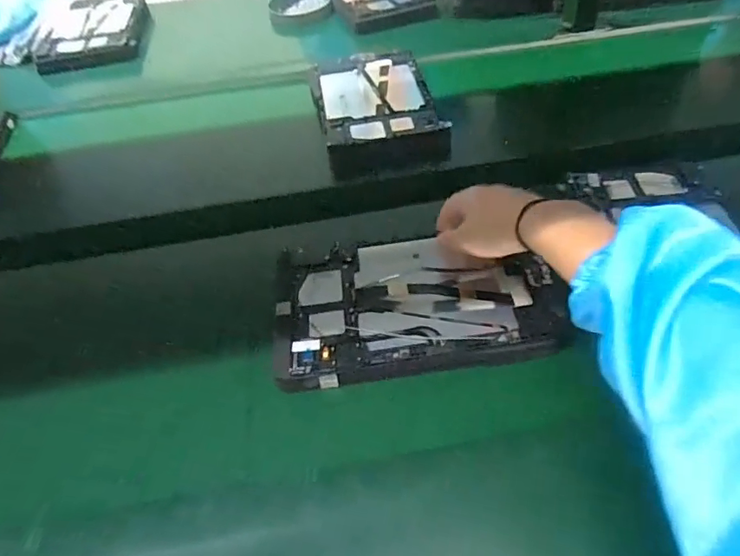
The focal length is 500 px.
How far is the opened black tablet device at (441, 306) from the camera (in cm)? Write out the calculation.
Endpoints: (273, 323), (566, 295)
True span ≈ 26.7 cm
Span in pixels = sqrt((566 - 273)^2 + (323 - 295)^2) = 294 px
Depth = focal length * true span / span in pixels = 500 * 26.7 / 294 = 45.4 cm
